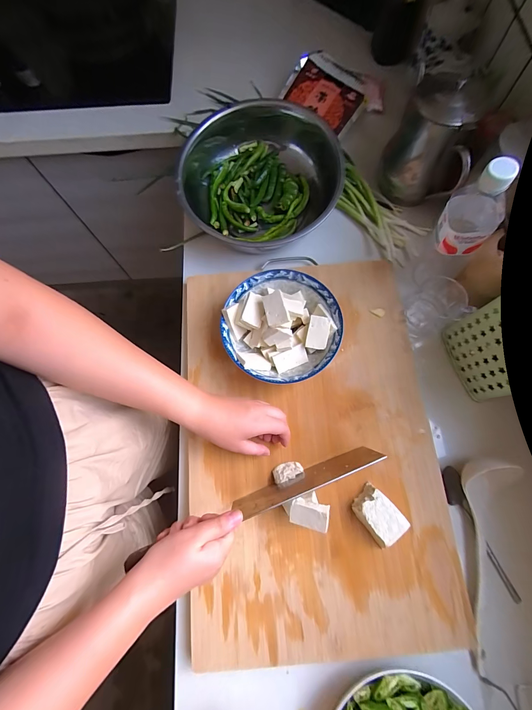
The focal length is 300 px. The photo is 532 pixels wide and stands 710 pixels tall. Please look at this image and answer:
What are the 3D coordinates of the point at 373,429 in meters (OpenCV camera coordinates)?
(0.162, 0.112, 0.452)

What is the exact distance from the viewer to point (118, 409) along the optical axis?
1.286 ft

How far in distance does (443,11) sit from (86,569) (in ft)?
3.216

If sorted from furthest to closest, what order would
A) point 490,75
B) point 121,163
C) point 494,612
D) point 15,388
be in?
point 121,163 → point 490,75 → point 494,612 → point 15,388

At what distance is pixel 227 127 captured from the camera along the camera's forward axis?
0.600 meters

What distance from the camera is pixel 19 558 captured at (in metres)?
0.241

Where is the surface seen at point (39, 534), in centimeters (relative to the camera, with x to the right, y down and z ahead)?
(-19.6, 15.5, 25.8)

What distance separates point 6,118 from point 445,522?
3.618ft

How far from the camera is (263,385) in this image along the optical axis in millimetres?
477

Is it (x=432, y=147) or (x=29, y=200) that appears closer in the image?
(x=432, y=147)

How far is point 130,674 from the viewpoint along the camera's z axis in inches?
38.40

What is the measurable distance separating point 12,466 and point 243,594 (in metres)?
0.325

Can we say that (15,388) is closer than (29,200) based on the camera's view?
Yes

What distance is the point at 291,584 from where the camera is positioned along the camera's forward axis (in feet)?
1.317

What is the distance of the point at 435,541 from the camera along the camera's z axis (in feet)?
1.335

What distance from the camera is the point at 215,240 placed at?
0.556m

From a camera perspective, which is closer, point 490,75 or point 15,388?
point 15,388

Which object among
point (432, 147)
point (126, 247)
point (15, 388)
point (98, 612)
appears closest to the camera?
point (98, 612)

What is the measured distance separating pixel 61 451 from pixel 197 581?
19.2 centimetres

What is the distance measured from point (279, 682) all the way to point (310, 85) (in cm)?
98.7

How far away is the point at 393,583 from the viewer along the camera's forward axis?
398 millimetres

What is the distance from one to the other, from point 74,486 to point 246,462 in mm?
217

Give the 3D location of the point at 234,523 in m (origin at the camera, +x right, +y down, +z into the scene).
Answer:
(-0.035, 0.187, 0.332)
